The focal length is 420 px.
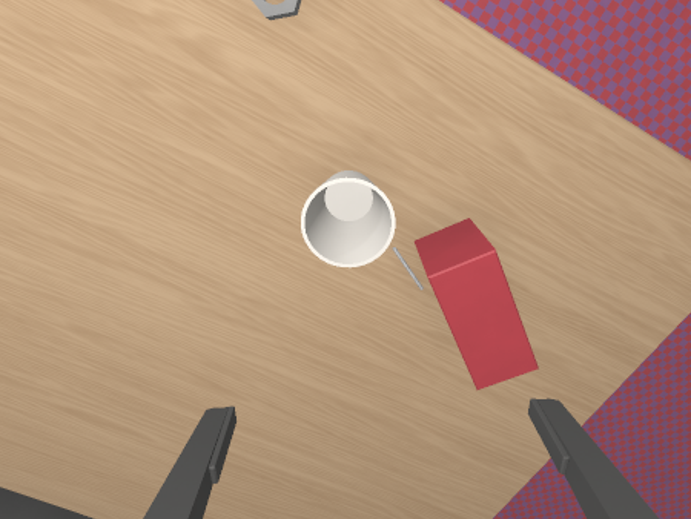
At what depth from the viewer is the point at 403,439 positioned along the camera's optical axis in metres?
0.511

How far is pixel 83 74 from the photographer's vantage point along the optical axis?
1.163ft

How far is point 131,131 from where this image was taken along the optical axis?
373mm

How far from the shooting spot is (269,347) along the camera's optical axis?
1.514 ft

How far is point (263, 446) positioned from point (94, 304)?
9.86 inches

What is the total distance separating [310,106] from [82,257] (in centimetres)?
27.0

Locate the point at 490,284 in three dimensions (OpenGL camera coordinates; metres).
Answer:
(0.116, -0.020, -0.336)

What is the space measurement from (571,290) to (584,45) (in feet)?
2.710

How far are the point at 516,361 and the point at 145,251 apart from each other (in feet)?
1.181

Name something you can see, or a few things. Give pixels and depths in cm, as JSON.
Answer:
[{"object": "cup", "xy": [347, 220], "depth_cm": 39.8}, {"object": "block", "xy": [476, 303], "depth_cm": 34.3}]

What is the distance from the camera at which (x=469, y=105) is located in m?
0.359

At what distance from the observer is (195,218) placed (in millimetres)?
404

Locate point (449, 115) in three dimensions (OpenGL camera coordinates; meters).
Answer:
(0.090, 0.124, -0.363)

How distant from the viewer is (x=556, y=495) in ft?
5.106

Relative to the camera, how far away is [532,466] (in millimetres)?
525
